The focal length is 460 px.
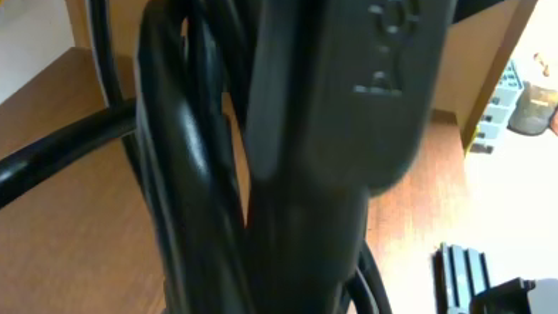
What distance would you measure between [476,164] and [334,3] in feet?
7.23

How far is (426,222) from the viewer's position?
66.6 centimetres

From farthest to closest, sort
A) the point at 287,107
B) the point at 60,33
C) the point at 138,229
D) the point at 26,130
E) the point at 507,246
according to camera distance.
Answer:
the point at 507,246, the point at 60,33, the point at 26,130, the point at 138,229, the point at 287,107

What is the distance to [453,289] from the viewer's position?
563mm

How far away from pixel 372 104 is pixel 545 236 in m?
2.01

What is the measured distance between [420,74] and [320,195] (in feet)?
0.07

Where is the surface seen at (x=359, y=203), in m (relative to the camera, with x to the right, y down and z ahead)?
(0.012, 0.007, 0.069)

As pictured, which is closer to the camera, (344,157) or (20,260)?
(344,157)

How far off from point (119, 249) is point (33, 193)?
6.66 inches

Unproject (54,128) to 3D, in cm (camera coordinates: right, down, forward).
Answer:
(-37.5, -4.8, 76.4)

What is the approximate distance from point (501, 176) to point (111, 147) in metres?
1.79

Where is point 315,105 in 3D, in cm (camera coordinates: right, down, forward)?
(0.5, -0.7, 6.2)

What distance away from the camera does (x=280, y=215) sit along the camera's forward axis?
0.224 ft

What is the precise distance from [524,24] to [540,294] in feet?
1.76

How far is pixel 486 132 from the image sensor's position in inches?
82.71

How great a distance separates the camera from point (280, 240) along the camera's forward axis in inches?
2.74

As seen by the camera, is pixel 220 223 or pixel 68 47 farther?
pixel 68 47

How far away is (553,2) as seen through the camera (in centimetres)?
207.5

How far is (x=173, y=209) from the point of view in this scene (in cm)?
7.1

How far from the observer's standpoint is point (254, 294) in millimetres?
71

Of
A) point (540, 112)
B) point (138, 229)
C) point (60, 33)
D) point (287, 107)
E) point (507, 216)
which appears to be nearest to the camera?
point (287, 107)

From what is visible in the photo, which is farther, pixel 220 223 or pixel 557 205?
pixel 557 205

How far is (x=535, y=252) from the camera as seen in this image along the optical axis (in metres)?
1.72
